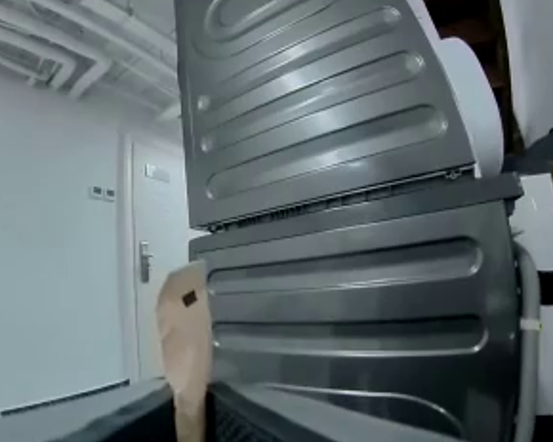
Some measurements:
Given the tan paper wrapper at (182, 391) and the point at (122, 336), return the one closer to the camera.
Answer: The tan paper wrapper at (182, 391).
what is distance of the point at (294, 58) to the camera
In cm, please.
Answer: 48 cm.
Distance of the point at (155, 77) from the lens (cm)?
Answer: 201 cm.
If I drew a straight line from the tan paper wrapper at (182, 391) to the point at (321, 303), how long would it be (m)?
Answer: 0.35 m.
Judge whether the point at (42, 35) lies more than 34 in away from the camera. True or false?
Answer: True.
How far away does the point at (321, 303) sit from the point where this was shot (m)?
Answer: 0.42 m.
